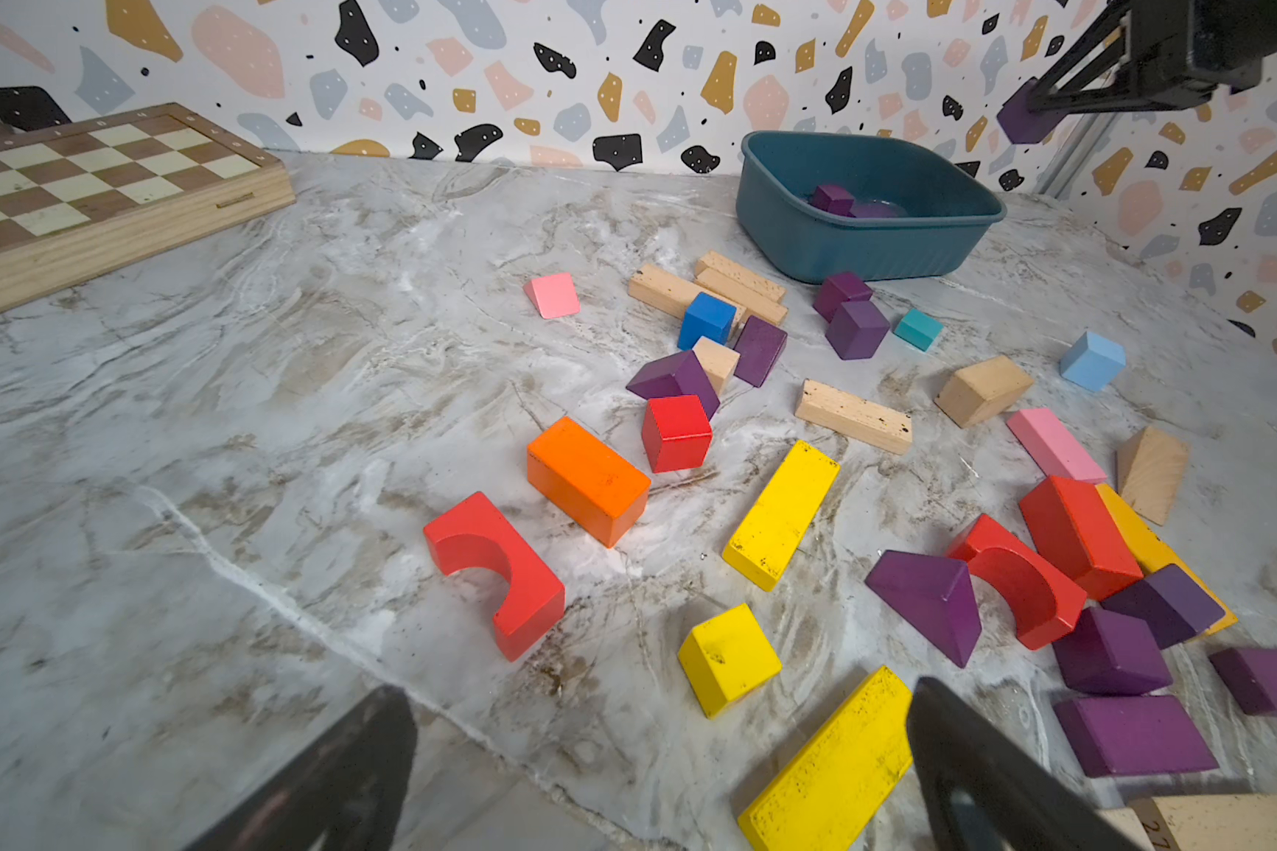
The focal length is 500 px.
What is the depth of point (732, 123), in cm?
57.0
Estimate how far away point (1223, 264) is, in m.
0.60
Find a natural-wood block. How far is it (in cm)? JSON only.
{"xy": [986, 385], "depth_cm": 34.0}
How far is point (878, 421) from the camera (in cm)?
31.9
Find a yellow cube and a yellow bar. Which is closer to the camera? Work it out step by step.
Yellow cube: at (730, 662), depth ≈ 19.1 cm
Yellow bar: at (765, 542), depth ≈ 24.4 cm
Compare the depths: 19.1 < 24.4
Closer to the camera: yellow cube
